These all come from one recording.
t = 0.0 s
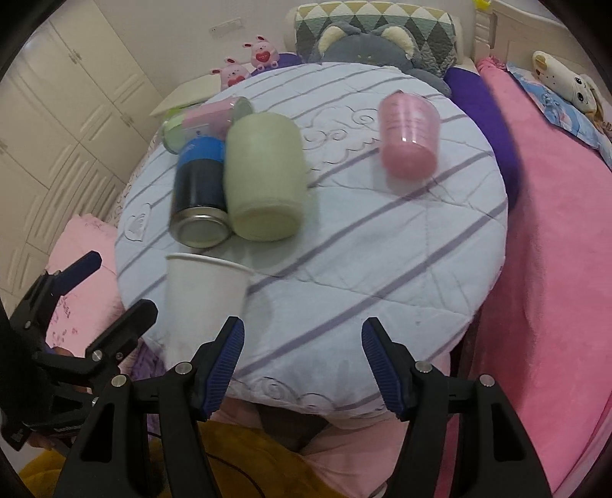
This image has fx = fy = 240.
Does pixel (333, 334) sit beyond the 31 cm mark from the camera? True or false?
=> False
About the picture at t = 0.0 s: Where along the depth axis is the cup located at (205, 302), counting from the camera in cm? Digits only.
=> 15.4
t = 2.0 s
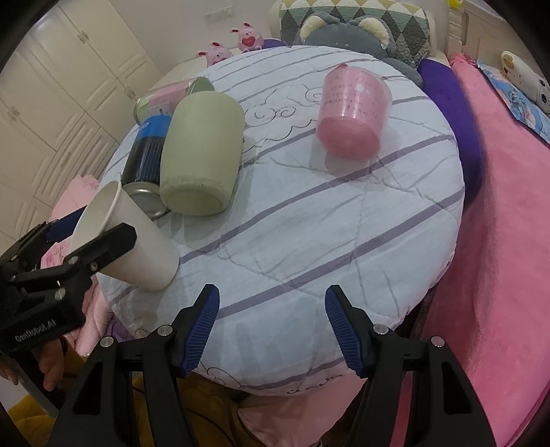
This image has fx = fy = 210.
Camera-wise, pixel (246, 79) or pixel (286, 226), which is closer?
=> pixel (286, 226)
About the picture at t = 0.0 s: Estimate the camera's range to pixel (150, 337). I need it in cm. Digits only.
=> 21.2
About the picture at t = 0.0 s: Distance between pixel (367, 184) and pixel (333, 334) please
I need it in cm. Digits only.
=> 14.0
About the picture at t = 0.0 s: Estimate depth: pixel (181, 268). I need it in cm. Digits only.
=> 15.2
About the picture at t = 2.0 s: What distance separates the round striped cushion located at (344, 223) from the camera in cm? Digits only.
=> 15.0
